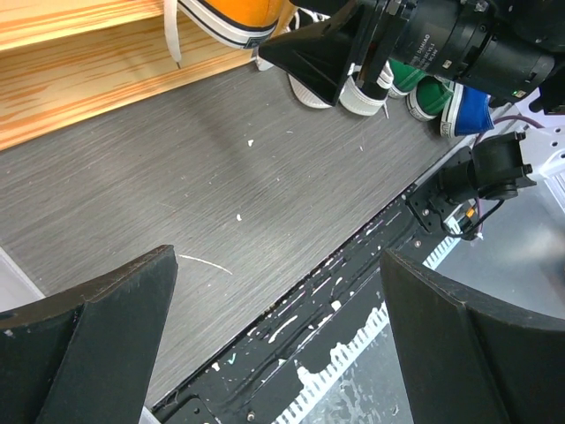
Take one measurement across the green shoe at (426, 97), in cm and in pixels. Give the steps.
Physical size ≈ 5.9 cm
Edge pixels: (416, 88), (442, 111)
Size in pixels = √((442 - 416)² + (111 - 88)²) = 35 px
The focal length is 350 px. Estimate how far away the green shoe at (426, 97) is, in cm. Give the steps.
Depth = focal length × physical size / size in pixels = 350 × 5.9 / 35 = 59.0 cm
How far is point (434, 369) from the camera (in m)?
0.099
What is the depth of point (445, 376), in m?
0.093
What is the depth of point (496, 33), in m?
0.228
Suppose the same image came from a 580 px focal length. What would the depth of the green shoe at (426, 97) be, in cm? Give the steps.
Depth = focal length × physical size / size in pixels = 580 × 5.9 / 35 = 97.8 cm
